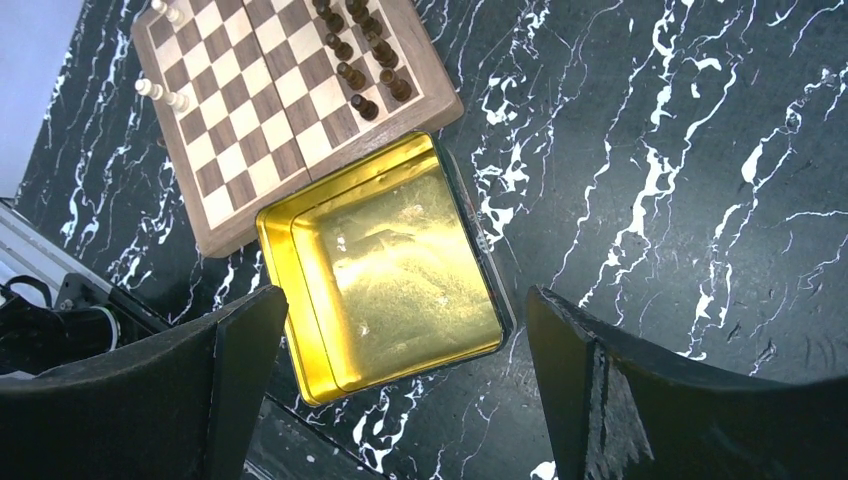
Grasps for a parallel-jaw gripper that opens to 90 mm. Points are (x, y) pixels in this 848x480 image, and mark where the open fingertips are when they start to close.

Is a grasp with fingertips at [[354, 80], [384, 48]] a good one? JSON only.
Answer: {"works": false, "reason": "misses"}

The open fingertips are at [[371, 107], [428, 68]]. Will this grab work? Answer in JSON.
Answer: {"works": true}

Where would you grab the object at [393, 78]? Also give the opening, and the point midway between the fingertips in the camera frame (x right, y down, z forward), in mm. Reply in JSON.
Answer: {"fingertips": [[384, 104], [414, 71]], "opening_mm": 35, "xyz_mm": [-21, -126, 350]}

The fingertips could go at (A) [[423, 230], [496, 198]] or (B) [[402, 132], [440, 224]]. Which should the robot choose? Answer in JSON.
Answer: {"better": "A", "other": "off_balance"}

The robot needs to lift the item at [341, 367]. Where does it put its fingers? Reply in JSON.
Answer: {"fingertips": [[298, 181], [355, 236]]}

